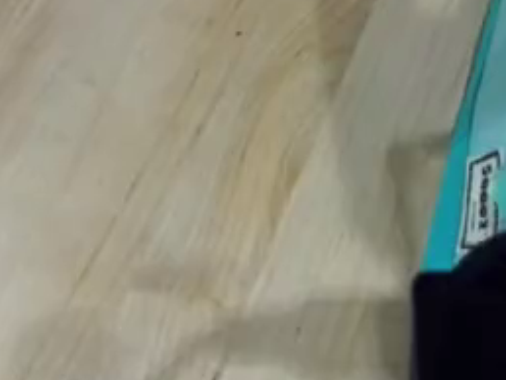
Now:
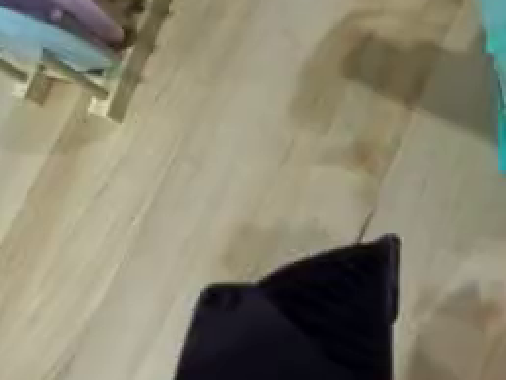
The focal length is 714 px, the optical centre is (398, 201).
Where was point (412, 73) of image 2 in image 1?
[280, 154]
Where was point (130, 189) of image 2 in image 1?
out of view
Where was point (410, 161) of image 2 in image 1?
[280, 288]
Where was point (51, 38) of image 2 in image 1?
out of view
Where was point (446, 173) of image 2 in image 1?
[333, 308]
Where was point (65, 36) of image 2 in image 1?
out of view
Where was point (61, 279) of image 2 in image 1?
out of view
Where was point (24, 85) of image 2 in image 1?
out of view
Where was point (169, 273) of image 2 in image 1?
out of view
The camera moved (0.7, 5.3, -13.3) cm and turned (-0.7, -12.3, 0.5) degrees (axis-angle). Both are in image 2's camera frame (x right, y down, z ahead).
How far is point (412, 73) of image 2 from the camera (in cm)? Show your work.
Match in image 1: (280, 154)
Lens distortion: small
Without the rotation = (280, 154) rotated by (0.7, 12.3, -0.5) degrees = (434, 146)
Shift in y = 146 - 73 = 73 px
Pixels from centre = 146 - 201 = -55 px
Depth = (focal length * move down - pixels from centre * move ahead) / shift = (714 * 5.3 - (-55) * (-13.3)) / 73 = (3784.2 - 731.5) / 73 = 3052.7 / 73 = 41.8 cm
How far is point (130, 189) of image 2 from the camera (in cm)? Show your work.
Match in image 1: out of view, so can't triangulate
Depth by eye ≈ 45.3 cm
